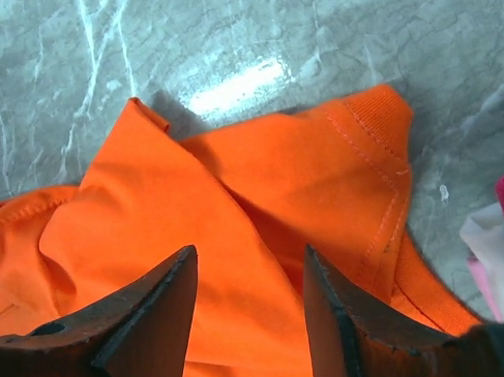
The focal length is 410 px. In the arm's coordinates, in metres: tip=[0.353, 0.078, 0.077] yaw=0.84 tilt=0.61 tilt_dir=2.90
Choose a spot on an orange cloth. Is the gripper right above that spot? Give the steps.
Orange cloth: pixel (253, 190)
Going straight down, the gripper lands at: (282, 215)
Gap right in the image ≈ -0.014 m
Gap up in the image ≈ 0.011 m
Image right, in the arm's axes = (cos(yaw), sin(yaw)) = (cos(0.84), sin(0.84)) = (0.667, 0.745)
Image up, in the arm's axes = (-sin(yaw), cos(yaw)) = (-0.745, 0.667)
Move = gap right * image right + gap up * image up = -0.014 * (0.667, 0.745) + 0.011 * (-0.745, 0.667) = (-0.018, -0.003) m
New position = tip + move = (0.353, 0.078) + (-0.018, -0.003) = (0.335, 0.075) m
Length of the move = sqrt((-0.018)^2 + (-0.003)^2) = 0.018 m
Lined up (within 0.02 m)? 0.018 < 0.02, so yes
